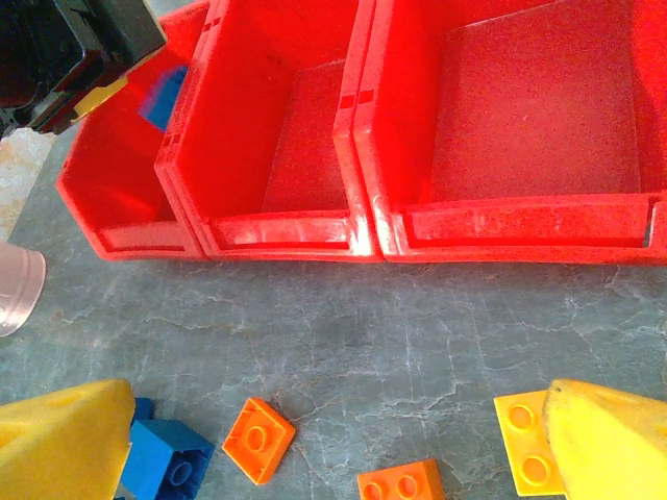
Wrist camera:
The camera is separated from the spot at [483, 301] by 200 mm.
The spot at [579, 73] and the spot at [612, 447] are 207 mm apart.
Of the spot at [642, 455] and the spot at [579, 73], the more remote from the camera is the spot at [579, 73].
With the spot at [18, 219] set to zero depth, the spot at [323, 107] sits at -190 mm.
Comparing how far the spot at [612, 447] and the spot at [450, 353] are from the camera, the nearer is the spot at [612, 447].
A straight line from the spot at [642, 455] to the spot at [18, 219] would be 611 mm long.
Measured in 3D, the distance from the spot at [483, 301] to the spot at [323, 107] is 181 mm.
